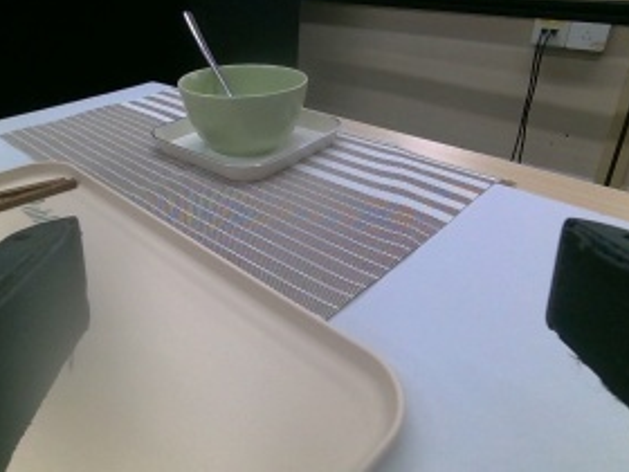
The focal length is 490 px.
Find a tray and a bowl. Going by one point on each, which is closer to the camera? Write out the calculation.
Tray: at (216, 383), depth ~ 22.5 cm
Bowl: at (243, 124), depth ~ 41.9 cm
Compare the depths: 22.5 < 41.9
Answer: tray
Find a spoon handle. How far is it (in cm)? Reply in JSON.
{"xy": [212, 61], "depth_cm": 49.9}
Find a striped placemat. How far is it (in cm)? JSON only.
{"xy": [315, 228], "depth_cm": 34.7}
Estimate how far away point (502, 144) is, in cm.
149.1
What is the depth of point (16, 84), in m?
0.858
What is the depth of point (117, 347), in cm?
24.6
